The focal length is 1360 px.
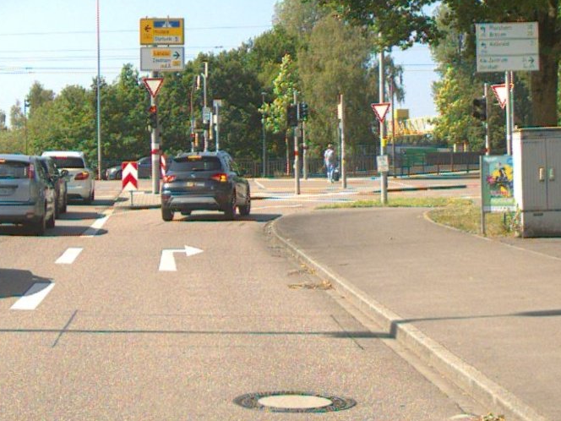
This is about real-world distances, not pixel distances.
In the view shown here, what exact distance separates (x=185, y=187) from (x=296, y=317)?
1806 centimetres

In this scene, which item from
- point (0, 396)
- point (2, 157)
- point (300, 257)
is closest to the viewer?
point (0, 396)

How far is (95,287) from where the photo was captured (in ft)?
52.8

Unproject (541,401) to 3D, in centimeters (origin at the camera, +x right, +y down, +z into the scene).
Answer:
(154, 107, 821)

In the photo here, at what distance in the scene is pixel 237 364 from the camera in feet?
33.1

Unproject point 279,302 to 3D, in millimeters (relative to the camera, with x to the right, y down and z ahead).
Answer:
(-21, 932, 14596)

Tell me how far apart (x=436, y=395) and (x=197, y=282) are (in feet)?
26.0

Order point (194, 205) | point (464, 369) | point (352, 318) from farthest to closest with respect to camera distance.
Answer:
1. point (194, 205)
2. point (352, 318)
3. point (464, 369)

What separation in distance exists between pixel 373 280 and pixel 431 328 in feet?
13.7

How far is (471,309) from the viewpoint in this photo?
12.7 m

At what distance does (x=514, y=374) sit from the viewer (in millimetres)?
9207

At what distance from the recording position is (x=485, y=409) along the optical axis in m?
8.53

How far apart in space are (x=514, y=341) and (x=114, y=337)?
132 inches

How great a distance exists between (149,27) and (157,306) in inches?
1460

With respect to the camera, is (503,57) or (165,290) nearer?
(165,290)

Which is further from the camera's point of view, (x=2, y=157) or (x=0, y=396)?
(x=2, y=157)

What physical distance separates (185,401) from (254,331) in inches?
133

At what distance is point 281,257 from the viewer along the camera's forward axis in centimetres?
2079

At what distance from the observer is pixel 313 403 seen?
8672 millimetres

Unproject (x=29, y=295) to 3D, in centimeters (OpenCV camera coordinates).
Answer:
(-275, 89, 1488)

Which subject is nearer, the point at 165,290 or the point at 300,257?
the point at 165,290

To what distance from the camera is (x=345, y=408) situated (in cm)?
833

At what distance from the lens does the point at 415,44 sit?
1224 inches
